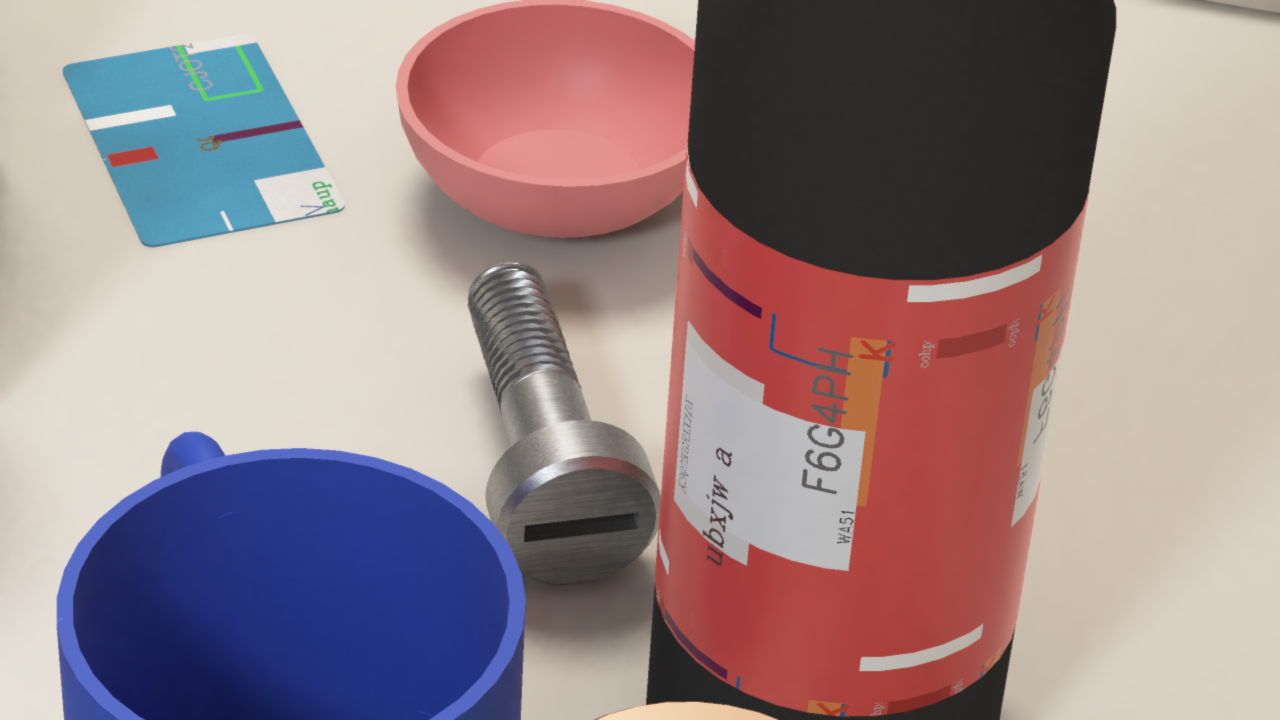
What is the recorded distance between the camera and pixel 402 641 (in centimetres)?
67.3

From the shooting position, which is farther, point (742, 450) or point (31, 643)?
point (31, 643)

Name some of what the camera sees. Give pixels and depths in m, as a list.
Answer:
- bolt [557,458]: 0.726 m
- bowl [551,114]: 0.882 m

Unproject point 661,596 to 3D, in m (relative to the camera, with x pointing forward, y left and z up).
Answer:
(0.683, -0.004, -0.049)

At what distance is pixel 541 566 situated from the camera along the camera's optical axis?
0.740 m

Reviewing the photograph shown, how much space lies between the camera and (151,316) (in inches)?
32.16

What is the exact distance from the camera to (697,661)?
0.674 meters

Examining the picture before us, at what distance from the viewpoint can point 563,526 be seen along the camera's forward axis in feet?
2.426

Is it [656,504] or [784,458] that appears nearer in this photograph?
[784,458]

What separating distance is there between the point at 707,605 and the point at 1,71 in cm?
32.4

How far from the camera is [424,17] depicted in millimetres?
928

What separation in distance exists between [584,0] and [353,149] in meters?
0.073

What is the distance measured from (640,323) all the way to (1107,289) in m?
0.121

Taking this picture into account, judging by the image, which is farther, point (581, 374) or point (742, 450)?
point (581, 374)

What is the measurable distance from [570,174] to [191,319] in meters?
0.111

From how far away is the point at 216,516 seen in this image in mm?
652

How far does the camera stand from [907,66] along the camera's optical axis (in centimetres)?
57.1

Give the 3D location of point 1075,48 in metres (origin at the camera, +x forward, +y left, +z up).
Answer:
(0.582, -0.076, 0.055)
